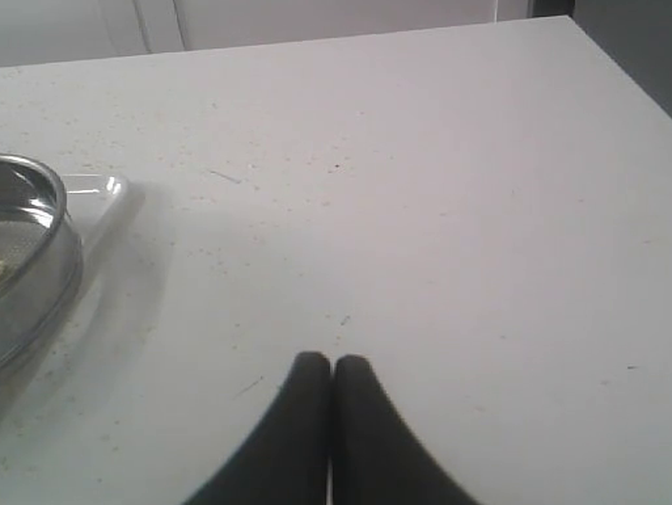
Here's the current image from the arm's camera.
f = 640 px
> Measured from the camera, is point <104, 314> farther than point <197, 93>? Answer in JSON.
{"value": false}
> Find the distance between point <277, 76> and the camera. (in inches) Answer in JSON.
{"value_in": 24.5}
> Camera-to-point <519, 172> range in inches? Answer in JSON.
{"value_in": 17.9}
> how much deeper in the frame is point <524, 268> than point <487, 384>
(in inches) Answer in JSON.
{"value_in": 2.5}
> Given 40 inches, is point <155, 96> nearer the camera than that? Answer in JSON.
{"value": true}
